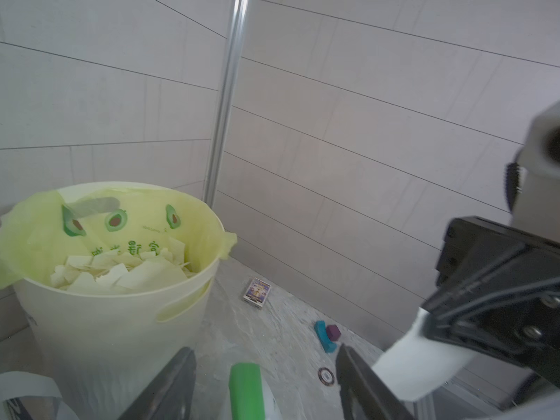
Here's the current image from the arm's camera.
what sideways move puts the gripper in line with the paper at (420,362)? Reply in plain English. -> To line the gripper up with the paper at (420,362), it needs to move 10.3 centimetres to the right.
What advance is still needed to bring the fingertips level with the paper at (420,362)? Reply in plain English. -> The forward offset of the paper at (420,362) from the gripper's fingertips along the gripper's axis is 3.8 centimetres.
